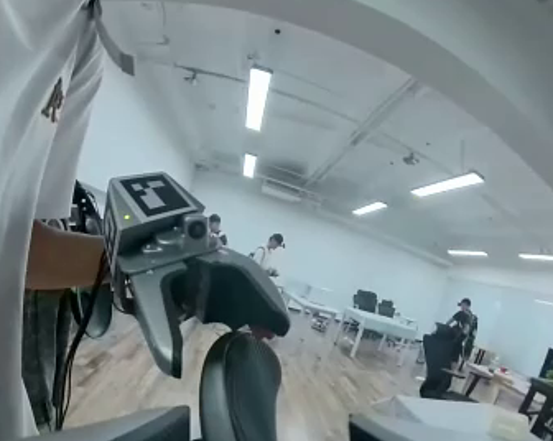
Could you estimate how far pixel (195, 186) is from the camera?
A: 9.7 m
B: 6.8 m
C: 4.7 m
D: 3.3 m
B

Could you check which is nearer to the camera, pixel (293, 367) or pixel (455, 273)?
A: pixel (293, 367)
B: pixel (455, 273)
A

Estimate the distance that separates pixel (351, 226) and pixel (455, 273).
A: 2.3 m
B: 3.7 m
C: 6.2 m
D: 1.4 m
B

